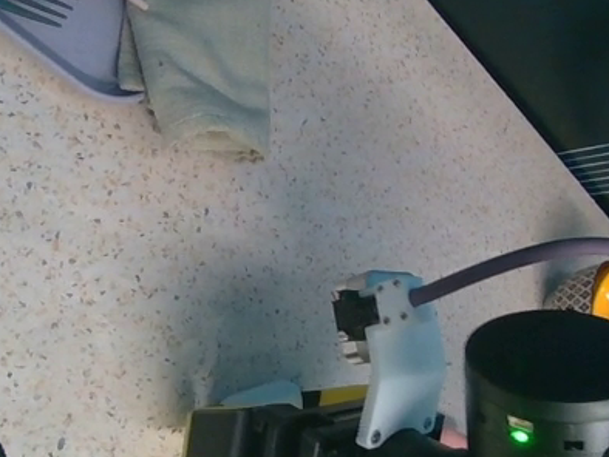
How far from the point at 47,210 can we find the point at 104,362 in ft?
0.256

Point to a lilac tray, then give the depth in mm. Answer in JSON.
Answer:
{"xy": [99, 77], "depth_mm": 294}

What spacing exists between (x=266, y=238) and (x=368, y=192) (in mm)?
108

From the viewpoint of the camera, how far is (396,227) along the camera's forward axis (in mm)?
469

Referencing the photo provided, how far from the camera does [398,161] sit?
47.6 cm

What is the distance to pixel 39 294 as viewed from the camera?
0.271 m

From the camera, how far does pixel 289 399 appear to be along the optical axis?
35.1cm

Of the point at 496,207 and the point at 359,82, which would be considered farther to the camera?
the point at 496,207

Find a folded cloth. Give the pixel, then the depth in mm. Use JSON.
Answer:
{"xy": [203, 8], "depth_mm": 320}

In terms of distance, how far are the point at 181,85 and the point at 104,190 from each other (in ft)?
0.211

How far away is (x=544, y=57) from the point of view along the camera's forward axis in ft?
1.864

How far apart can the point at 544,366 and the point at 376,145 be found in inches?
11.61

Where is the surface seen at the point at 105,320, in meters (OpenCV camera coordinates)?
(-0.098, 0.045, 0.293)

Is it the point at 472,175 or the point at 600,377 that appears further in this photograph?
the point at 472,175

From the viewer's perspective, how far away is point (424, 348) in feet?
0.909

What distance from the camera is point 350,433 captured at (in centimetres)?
25.7

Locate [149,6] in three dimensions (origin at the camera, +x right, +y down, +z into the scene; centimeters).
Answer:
(-7.8, -11.1, 30.4)

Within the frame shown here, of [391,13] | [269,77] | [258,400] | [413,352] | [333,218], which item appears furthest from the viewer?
[391,13]

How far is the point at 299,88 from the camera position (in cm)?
40.2
